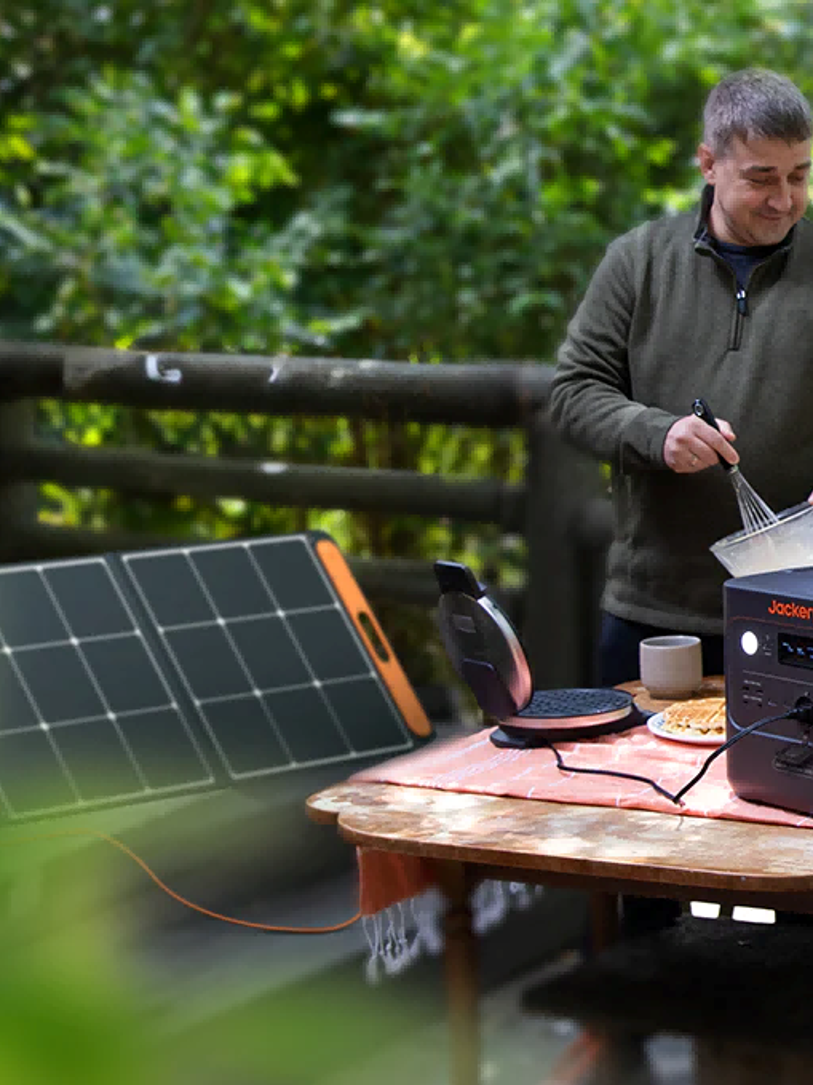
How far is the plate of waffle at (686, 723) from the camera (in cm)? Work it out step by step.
Edge pixels: (647, 726), (727, 720)
Actual size ≈ 10.3 cm
Apparent size = √((727 − 647)² + (726 − 720)²) = 80 px
Focal length ≈ 1820 px
Distance from the camera = focal length × actual size / apparent size = 1820 × 10.3 / 80 = 234.3 cm
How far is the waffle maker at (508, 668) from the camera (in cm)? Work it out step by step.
Edge pixels: (434, 563), (639, 723)
Actual size ≈ 33.7 cm
Apparent size = √((639 − 434)² + (723 − 563)²) = 260 px
Distance from the camera = focal length × actual size / apparent size = 1820 × 33.7 / 260 = 235.9 cm
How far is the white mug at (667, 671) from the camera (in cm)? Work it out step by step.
Edge pixels: (671, 634), (671, 699)
Actual size ≈ 9.1 cm
Apparent size = 699 − 634 = 65 px
Distance from the camera = focal length × actual size / apparent size = 1820 × 9.1 / 65 = 254.8 cm
